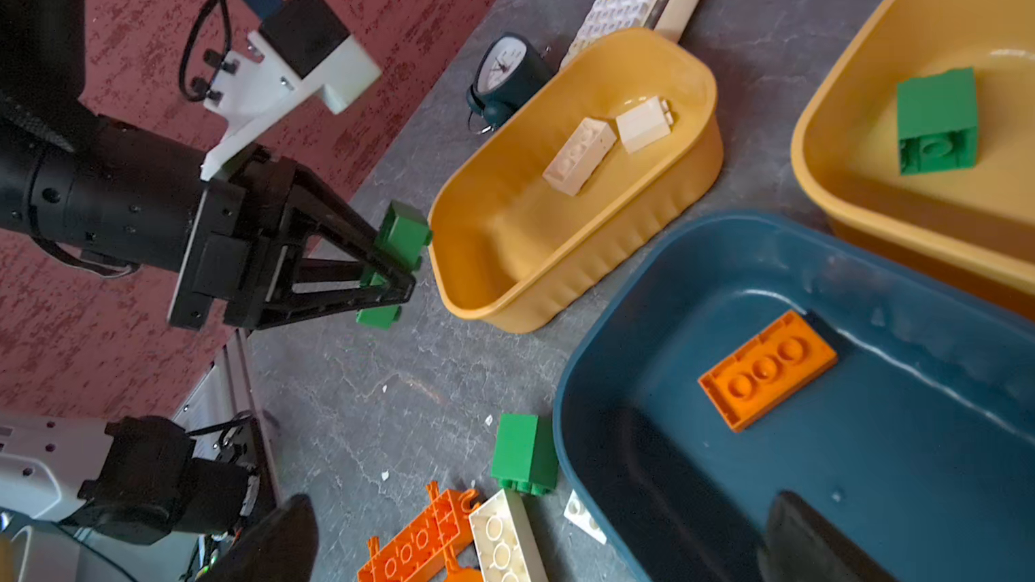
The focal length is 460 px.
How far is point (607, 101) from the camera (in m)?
0.421
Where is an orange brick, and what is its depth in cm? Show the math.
Pixel: (787, 354)
Edge pixels: (717, 408), (816, 334)
Apparent size = √((816 - 717)² + (408 - 334)²) = 124 px
Actual size ≈ 6.4 cm
Depth = focal length × actual size / apparent size = 460 × 6.4 / 124 = 23.7 cm
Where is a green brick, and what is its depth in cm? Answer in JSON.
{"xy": [937, 99], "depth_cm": 24.0}
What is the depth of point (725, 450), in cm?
25.3
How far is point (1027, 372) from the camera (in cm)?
17.3
